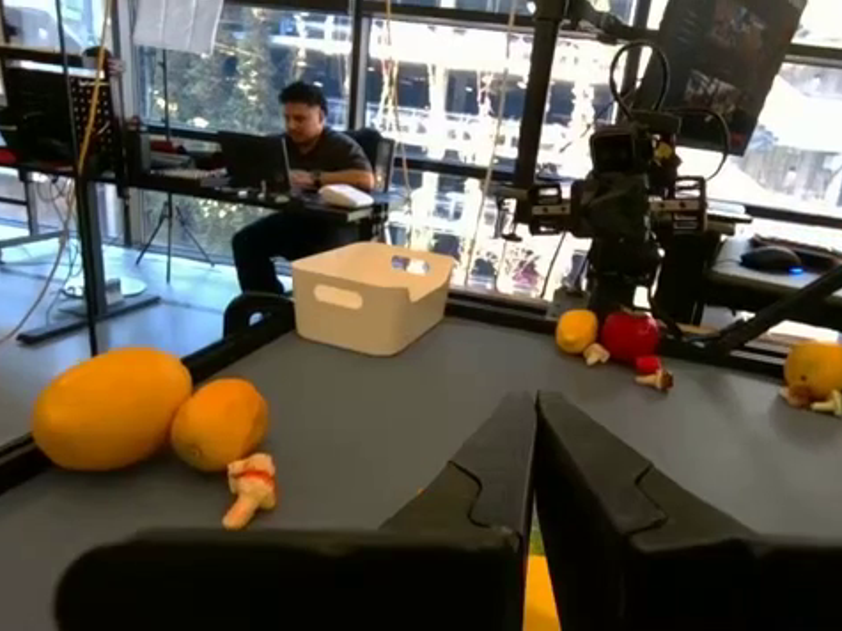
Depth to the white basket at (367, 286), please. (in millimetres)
584 millimetres
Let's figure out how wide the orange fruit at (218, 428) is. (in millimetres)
65 millimetres
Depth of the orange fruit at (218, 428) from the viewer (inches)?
14.9 inches
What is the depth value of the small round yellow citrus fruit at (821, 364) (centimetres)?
64.0 centimetres
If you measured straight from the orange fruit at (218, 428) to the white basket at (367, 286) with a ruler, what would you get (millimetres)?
238 millimetres
